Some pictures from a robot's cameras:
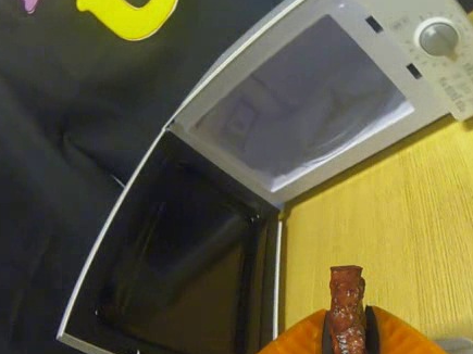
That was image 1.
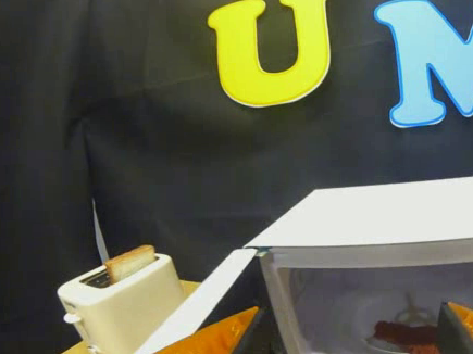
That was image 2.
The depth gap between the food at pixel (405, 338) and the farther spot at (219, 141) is 474 mm.
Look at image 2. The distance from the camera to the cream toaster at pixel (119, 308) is 472 mm.
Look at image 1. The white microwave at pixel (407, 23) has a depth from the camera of 272 mm.
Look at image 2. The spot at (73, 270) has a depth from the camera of 884 mm.
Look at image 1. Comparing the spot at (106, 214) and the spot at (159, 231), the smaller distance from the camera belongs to the spot at (159, 231).
